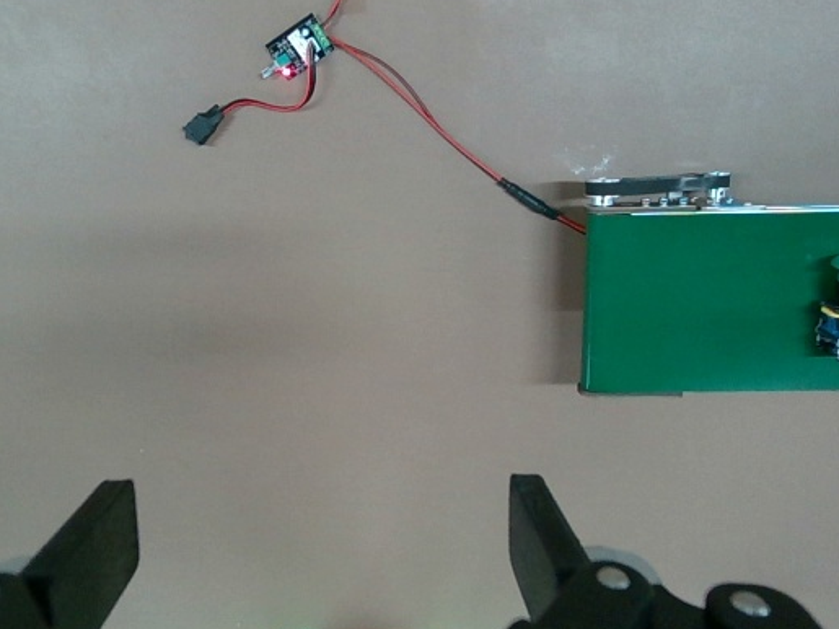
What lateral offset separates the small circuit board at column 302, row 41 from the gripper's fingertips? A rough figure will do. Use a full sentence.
The left/right gap between the gripper fingers and the small circuit board at column 302, row 41 measures 2 in left.
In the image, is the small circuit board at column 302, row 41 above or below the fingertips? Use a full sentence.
In the image, the small circuit board at column 302, row 41 is above the fingertips.
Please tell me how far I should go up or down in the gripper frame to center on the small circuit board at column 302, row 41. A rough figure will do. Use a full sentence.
In the end effector's frame, the vertical correction needed to align with the small circuit board at column 302, row 41 is 8 in up.
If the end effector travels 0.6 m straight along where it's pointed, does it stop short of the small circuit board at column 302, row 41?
no
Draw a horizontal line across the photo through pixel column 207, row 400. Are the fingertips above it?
No.
